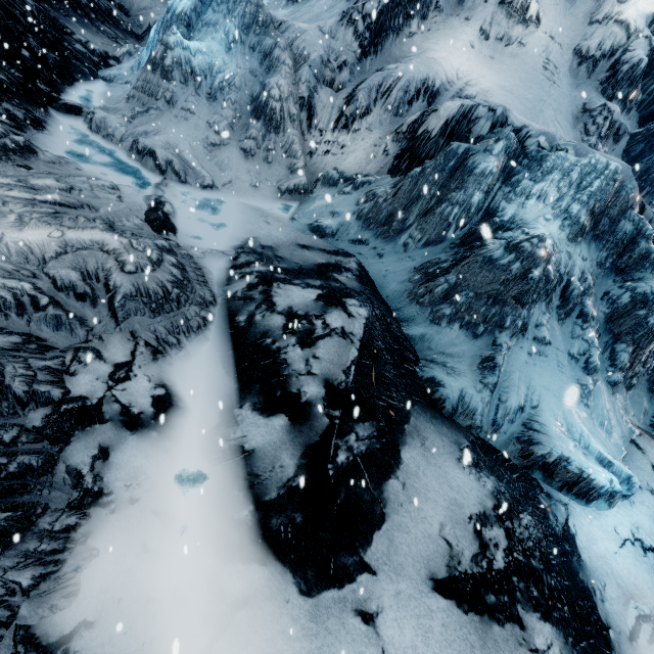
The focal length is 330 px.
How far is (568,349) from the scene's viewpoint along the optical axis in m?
8.79

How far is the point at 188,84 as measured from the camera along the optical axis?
1107 centimetres

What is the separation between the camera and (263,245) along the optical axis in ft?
30.2

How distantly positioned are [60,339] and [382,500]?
5.55m

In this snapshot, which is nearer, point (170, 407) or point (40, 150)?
point (170, 407)

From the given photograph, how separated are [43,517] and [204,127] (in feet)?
38.3

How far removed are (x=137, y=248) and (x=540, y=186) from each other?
34.8 ft

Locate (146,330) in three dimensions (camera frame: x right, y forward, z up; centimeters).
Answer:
(-324, 587, -6)

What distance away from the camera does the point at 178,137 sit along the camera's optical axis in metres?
10.7

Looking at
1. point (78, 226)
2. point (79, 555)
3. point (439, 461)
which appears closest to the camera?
point (79, 555)

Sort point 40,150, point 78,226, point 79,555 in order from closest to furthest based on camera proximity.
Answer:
point 79,555 < point 78,226 < point 40,150

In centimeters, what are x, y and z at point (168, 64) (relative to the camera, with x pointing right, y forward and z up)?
(-516, 1062, 852)

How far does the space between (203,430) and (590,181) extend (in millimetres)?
11544

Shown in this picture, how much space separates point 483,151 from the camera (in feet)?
31.5

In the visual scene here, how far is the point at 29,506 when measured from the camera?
3658 millimetres

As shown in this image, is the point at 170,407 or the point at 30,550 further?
the point at 170,407

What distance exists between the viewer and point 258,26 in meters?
11.3

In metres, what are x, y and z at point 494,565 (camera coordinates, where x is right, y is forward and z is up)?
(2.48, 4.86, -3.55)

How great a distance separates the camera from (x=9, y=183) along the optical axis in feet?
21.4

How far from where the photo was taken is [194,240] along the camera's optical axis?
8570 mm

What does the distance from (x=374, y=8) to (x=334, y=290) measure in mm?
12491

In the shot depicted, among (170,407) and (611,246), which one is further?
(611,246)

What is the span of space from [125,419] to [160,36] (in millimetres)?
14744
